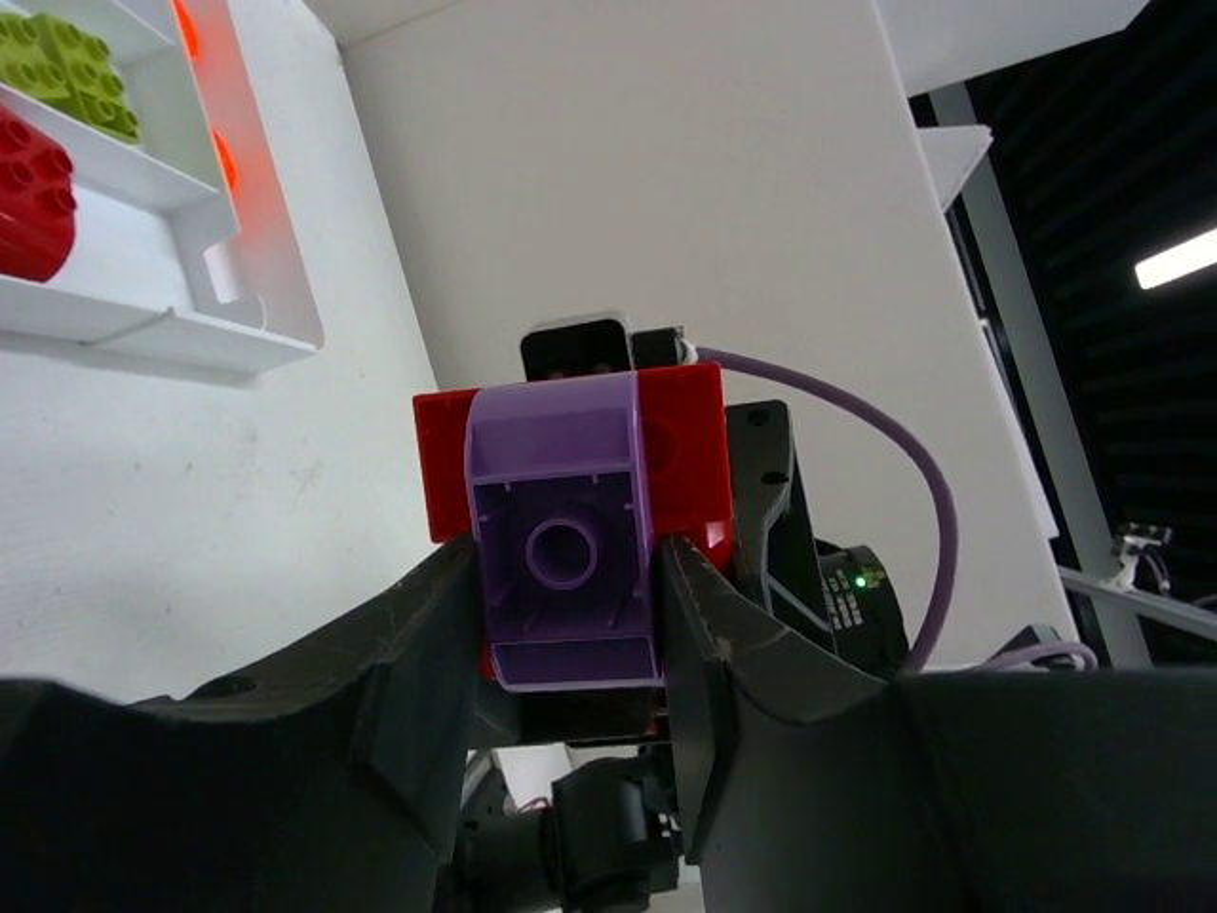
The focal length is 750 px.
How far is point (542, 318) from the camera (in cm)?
78.2
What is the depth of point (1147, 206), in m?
2.654
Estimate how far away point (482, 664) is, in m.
0.146
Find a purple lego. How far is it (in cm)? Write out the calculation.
Location: (556, 465)
Edges: (547, 382), (577, 689)
Span in the image = √((577 − 547)² + (689 − 382)²) = 308 px
True span ≈ 6.0 cm
Distance from the camera = focal length × true span / span in the image = 750 × 6.0 / 308 = 14.6 cm
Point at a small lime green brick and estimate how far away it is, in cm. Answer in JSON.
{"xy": [48, 84], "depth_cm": 29.8}
